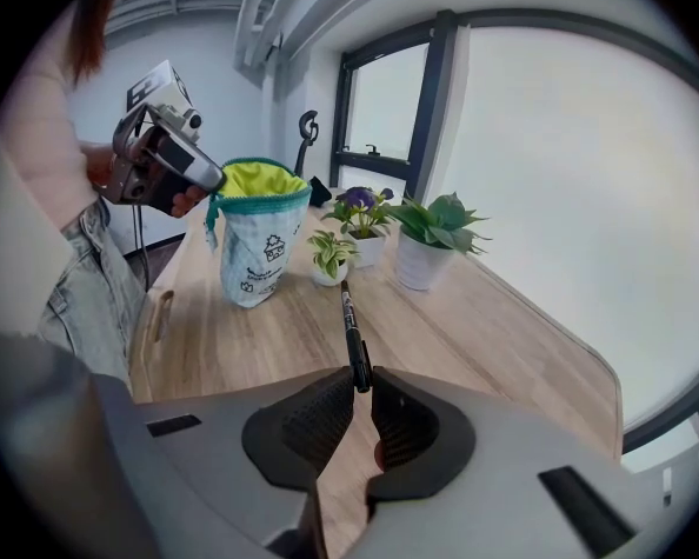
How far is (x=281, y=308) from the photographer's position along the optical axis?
0.844 feet

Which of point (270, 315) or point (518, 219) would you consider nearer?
point (270, 315)

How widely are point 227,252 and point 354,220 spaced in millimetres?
217

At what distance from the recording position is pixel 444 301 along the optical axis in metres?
0.29

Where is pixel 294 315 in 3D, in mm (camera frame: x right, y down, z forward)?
(-79, 52, 249)

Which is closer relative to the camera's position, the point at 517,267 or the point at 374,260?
the point at 374,260

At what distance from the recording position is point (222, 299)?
0.26 metres

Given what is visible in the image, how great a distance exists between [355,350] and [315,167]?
1.67 metres

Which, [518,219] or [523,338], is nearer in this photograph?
[523,338]

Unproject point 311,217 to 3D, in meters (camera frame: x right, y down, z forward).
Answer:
(-0.127, -0.205, 0.563)

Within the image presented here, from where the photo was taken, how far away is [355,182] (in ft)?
4.36

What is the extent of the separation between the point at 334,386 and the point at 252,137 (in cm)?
231.5

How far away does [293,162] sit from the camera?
157.5cm

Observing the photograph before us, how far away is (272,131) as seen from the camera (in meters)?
1.51

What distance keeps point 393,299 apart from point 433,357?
0.11 meters

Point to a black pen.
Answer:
(350, 325)

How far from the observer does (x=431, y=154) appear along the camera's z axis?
71.8 cm

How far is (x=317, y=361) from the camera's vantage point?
19.8 cm
